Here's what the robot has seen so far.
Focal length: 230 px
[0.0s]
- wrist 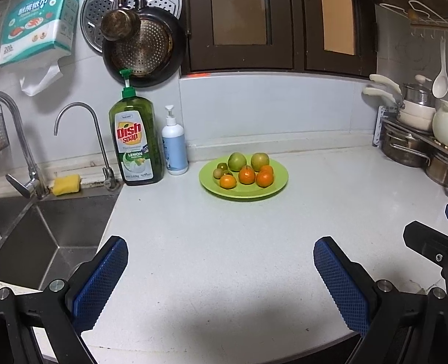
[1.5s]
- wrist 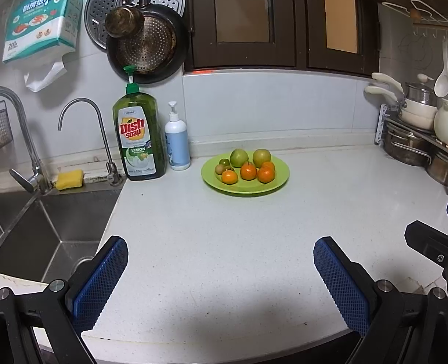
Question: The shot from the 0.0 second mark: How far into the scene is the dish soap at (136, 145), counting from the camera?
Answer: I'd say 20.1 inches.

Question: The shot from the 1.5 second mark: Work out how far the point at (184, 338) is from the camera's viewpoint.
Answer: Maybe 9.1 inches.

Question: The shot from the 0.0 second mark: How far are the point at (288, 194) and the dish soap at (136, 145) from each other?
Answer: About 15.0 inches apart.

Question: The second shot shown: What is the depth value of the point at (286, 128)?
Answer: Somewhere near 27.5 inches.

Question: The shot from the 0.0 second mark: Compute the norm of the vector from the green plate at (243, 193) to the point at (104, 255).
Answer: roughly 16.6 inches

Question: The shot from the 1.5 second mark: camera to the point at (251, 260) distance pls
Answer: The depth is 13.5 inches.

